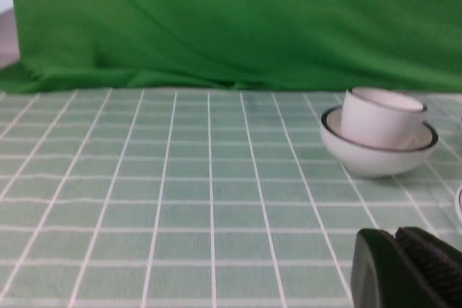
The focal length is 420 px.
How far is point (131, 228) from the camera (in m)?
0.353
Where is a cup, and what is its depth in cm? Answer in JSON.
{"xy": [383, 115], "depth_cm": 38.9}
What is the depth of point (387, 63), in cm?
64.5
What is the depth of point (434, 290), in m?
0.088
